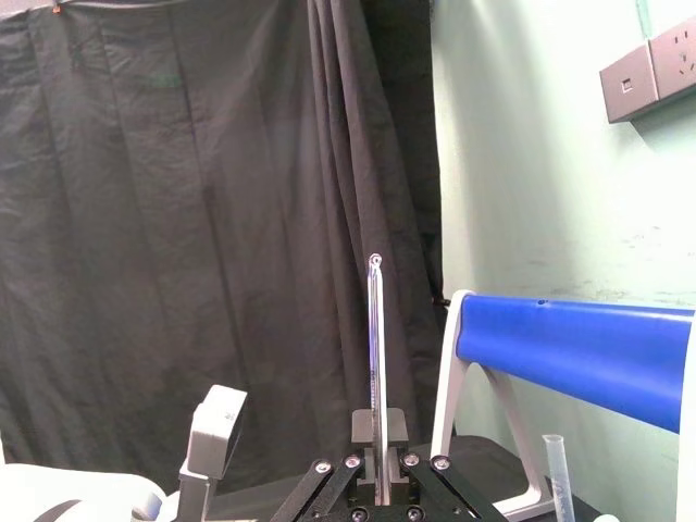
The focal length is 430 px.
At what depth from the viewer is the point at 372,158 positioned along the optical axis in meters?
0.879

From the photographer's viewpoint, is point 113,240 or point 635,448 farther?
point 113,240

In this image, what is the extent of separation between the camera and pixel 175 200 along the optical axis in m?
1.146

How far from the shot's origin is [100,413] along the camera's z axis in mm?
1138

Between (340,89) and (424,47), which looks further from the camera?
(424,47)

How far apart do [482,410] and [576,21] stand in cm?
94.1

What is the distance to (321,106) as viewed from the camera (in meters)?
1.040

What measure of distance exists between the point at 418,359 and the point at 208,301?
0.595 metres

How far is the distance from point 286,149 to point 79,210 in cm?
58.0

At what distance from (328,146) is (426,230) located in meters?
0.339

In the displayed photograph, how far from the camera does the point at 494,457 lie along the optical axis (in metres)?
0.653

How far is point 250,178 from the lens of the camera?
115.2 cm

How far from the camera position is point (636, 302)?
2.337 ft

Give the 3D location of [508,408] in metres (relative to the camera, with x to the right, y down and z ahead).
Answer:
(0.185, 0.166, 0.505)

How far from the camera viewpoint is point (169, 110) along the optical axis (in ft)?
3.771

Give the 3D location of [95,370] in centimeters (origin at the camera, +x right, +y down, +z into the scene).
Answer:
(-68.9, 27.5, 113.9)

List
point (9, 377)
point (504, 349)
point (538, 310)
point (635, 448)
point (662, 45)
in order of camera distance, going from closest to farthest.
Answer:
point (538, 310), point (504, 349), point (662, 45), point (635, 448), point (9, 377)
